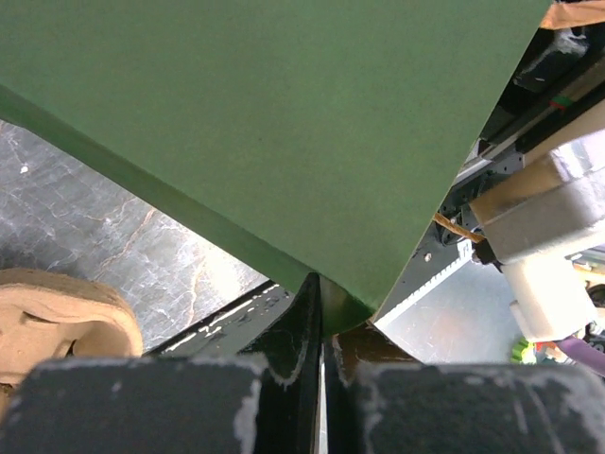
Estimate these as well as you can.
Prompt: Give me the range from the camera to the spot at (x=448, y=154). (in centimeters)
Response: Estimated at 10.4 centimetres.

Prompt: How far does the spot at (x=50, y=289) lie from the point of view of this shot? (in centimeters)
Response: 22.4 centimetres, roughly.

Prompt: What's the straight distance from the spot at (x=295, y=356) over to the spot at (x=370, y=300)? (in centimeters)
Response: It comes to 3.3 centimetres.

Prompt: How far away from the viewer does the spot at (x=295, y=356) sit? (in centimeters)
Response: Its depth is about 7.6 centimetres.

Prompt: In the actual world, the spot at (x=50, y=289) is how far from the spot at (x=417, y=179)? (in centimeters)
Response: approx 20.7 centimetres

